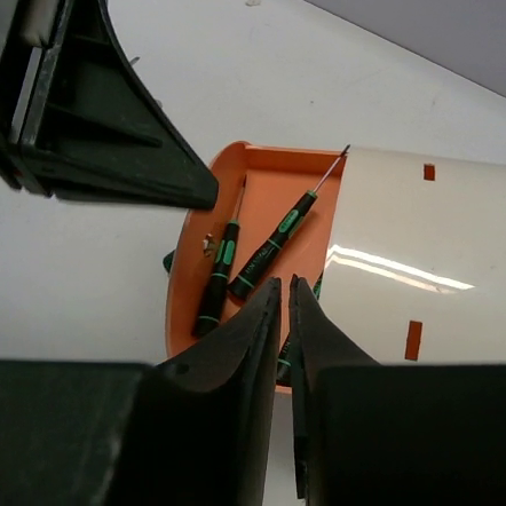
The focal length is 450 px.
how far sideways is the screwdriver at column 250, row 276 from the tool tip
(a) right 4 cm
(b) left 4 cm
(b)
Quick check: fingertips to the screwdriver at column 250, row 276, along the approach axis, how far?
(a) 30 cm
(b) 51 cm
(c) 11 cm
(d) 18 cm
(c)
